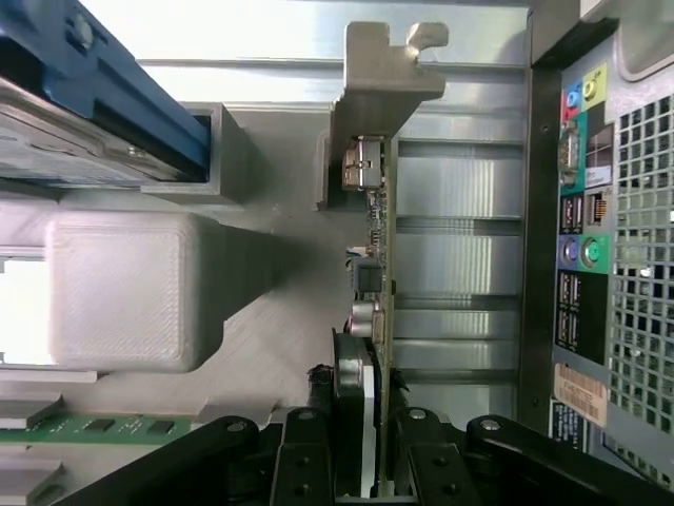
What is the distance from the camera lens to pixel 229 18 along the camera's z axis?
212 mm

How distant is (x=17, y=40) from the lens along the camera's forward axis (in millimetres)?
68

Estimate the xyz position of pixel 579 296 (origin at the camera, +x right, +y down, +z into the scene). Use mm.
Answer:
(107, 17, 180)

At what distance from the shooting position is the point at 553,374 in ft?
0.66

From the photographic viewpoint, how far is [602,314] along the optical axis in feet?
0.54

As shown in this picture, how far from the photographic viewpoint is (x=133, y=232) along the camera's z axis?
0.227ft

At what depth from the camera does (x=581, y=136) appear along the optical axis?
0.18 m

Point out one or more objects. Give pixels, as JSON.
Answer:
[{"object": "gpu", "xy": [375, 241]}]

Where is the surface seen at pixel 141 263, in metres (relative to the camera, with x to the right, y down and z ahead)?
(-0.032, 0.001, 0.069)

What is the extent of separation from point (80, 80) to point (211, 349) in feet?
0.21

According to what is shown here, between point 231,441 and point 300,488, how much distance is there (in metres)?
0.03

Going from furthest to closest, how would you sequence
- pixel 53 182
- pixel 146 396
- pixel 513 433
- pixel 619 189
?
pixel 146 396, pixel 53 182, pixel 619 189, pixel 513 433

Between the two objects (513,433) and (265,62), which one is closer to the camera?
(513,433)

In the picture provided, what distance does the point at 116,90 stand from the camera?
0.330ft

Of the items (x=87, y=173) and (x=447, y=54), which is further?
(x=447, y=54)

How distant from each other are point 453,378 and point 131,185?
0.603 ft

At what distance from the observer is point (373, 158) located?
0.13m

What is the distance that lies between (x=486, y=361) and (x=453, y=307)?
0.109ft
